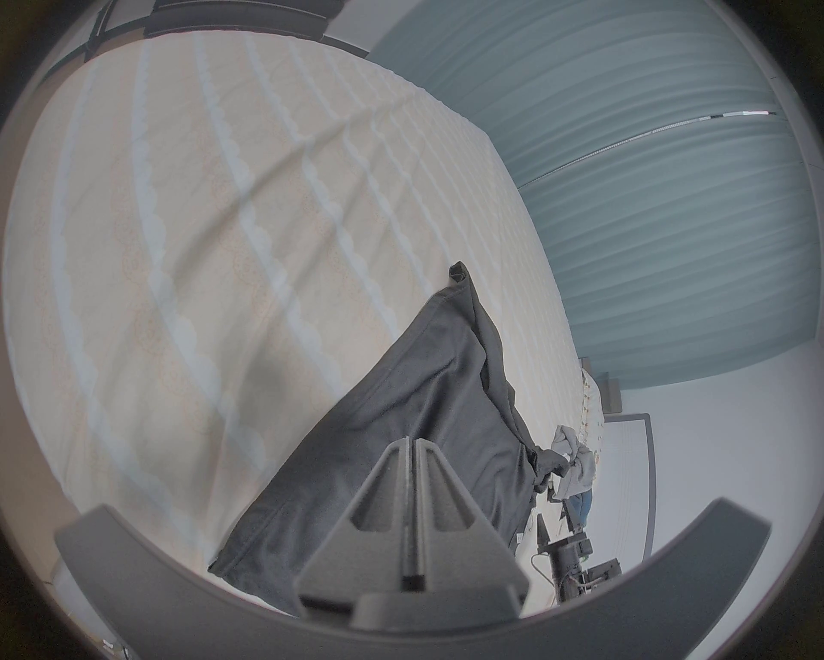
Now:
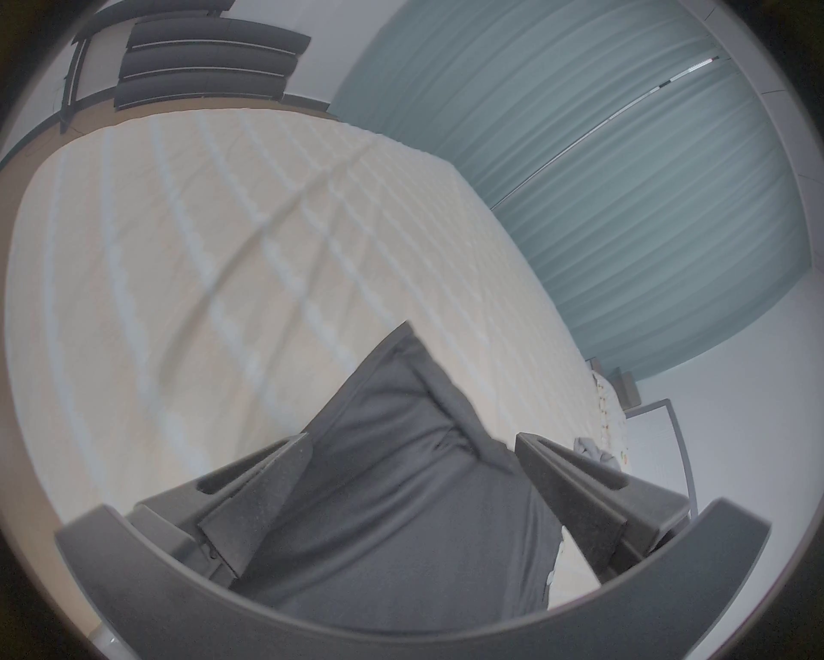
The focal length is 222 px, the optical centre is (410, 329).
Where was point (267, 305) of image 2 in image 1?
[301, 223]
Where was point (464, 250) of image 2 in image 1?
[489, 220]
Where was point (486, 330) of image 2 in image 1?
[499, 300]
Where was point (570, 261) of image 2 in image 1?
[584, 258]
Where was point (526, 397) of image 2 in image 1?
[524, 373]
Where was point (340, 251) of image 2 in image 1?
[378, 188]
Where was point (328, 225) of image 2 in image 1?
[368, 161]
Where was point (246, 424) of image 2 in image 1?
[263, 341]
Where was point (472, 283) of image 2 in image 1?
[493, 253]
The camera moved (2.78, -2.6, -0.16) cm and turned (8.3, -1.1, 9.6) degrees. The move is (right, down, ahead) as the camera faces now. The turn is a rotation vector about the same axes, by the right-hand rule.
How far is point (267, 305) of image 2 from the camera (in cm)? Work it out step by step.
Match in image 1: (301, 223)
Lens distortion: too large to triangulate
Depth ≈ 17.4 cm
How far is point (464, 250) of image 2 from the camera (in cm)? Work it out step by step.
Match in image 1: (489, 220)
Lens distortion: too large to triangulate
Depth ≈ 50.2 cm
